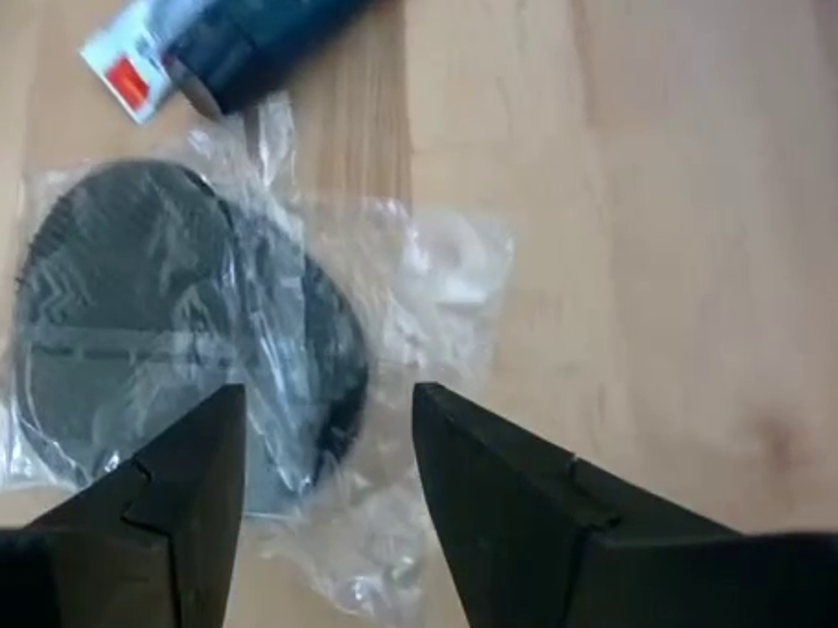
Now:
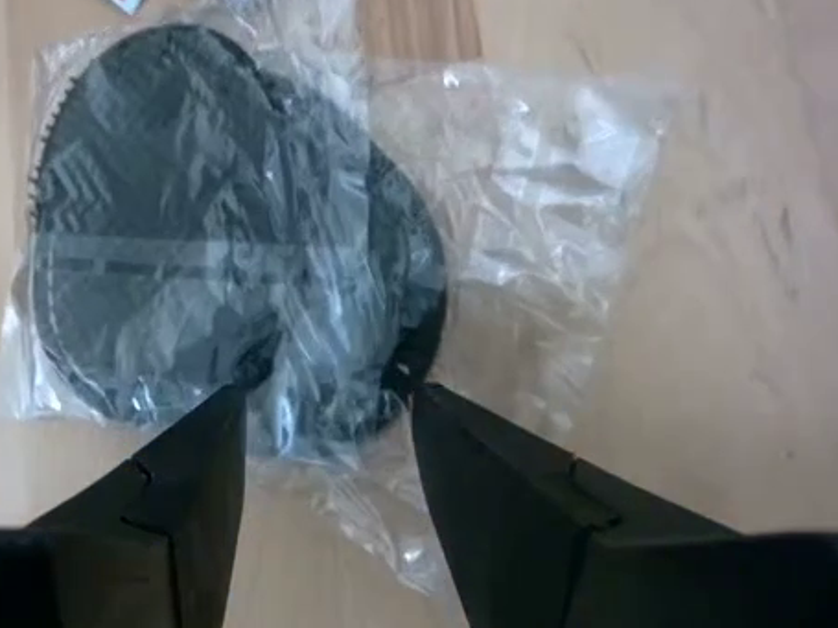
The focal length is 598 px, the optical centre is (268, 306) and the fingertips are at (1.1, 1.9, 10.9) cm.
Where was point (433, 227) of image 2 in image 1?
[355, 319]
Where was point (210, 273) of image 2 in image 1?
[176, 358]
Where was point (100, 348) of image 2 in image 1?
[77, 423]
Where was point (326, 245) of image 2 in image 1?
[272, 335]
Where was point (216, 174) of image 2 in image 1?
[182, 278]
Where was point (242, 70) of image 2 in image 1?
[205, 199]
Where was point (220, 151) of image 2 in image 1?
[185, 261]
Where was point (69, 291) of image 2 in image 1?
[49, 374]
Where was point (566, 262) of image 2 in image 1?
[450, 350]
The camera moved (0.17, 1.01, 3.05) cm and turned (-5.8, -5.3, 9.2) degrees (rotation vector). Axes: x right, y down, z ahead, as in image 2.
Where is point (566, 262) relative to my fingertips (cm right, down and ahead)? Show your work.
Same point in image 1: (450, 350)
Lens distortion: small
With the camera's turn undone = (450, 350) rotated by (5.8, 5.3, -9.2) degrees = (512, 255)
Shift in x = 512 - 566 = -54 px
Pixels from centre = 512 - 268 = 244 px
Depth = (focal length * move right - pixels from centre * move ahead) / shift = (598 * 0.17 - 244 * 3.05) / (-54) = (101.66 - 744.2) / (-54) = -642.54 / (-54) = 11.9 cm
Right of the camera = (x - centre x) * depth / focal length = (566 - 268) * 11.9 / 598 = 5.9 cm
Down from the camera = (y - centre y) * depth / focal length = (262 - 306) * 11.9 / 598 = -0.9 cm
From the fingertips = (right, down, depth) - fingertips = (5.9, -0.9, 11.9) - (1.1, 1.9, 10.9) = (4.8, -2.8, 1.0) cm
Between the fingers? no
